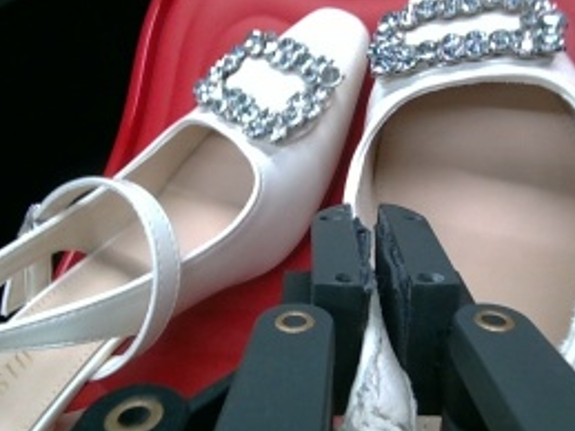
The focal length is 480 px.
pixel (85, 109) vs pixel (298, 238), which is further away
Answer:
pixel (85, 109)
Depth to pixel (169, 158), please. I need it in cm. Leave out the unit.
Answer:
21.6
hey which is further back, pixel (545, 178) or pixel (174, 209)
Answer:
pixel (174, 209)
Depth estimate for pixel (194, 321), please. I need it in cm. Leave out the unit.
Answer:
21.9
Give the depth of pixel (101, 363) relative to the camera. I need it in cm. Leave out the unit.
Answer:
17.4
Measure pixel (194, 321) to pixel (545, 178), straight line. I need it in cm. Leave out the unit.
Answer:
15.4
What's the length of the vector from pixel (174, 209) to pixel (298, 238) (cm)? Leave out the unit.
Answer:
6.5
